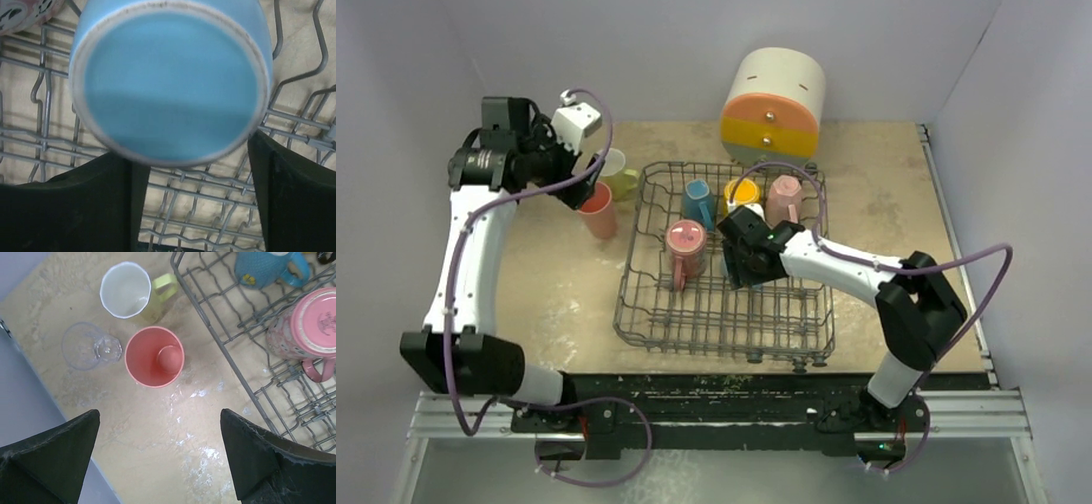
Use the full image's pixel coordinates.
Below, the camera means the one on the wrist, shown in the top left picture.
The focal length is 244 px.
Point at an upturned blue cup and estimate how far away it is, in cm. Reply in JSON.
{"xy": [170, 78], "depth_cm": 6.6}
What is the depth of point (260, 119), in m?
0.08
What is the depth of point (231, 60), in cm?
6.4
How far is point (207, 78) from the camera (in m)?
0.07
